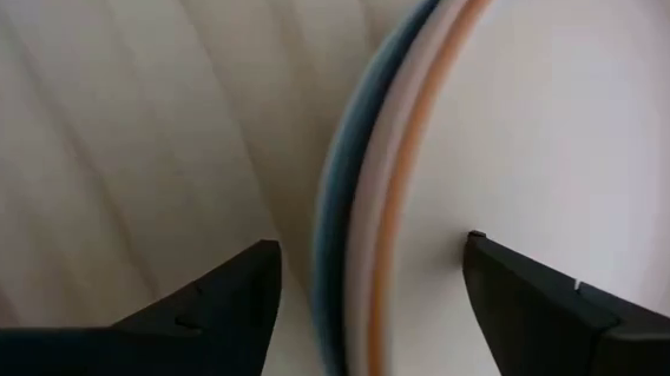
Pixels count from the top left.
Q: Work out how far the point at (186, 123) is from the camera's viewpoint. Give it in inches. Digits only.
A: 4.0
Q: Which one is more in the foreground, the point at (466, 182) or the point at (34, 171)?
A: point at (34, 171)
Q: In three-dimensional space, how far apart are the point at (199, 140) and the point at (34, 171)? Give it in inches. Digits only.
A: 1.5
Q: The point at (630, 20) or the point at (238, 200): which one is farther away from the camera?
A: point at (630, 20)
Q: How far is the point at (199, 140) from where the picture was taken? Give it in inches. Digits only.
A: 4.1
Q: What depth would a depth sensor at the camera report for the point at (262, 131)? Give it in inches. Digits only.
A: 4.4
